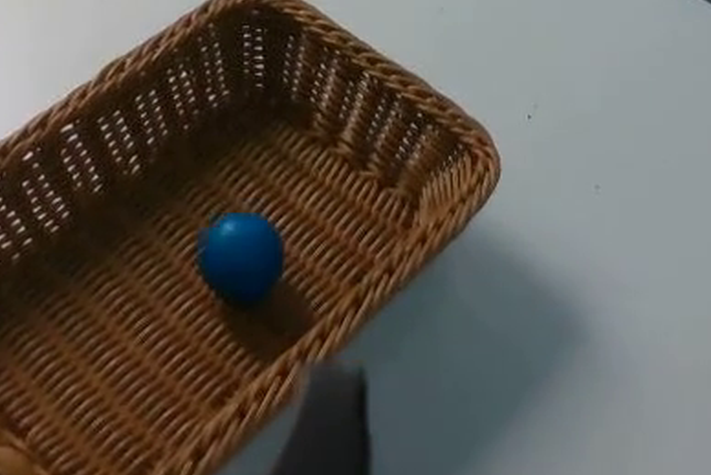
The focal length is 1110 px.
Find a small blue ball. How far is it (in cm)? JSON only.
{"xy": [242, 252], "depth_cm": 54.1}
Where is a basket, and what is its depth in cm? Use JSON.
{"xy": [30, 307], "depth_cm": 56.3}
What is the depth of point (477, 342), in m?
0.572
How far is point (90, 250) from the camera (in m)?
0.586
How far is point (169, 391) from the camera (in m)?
0.536
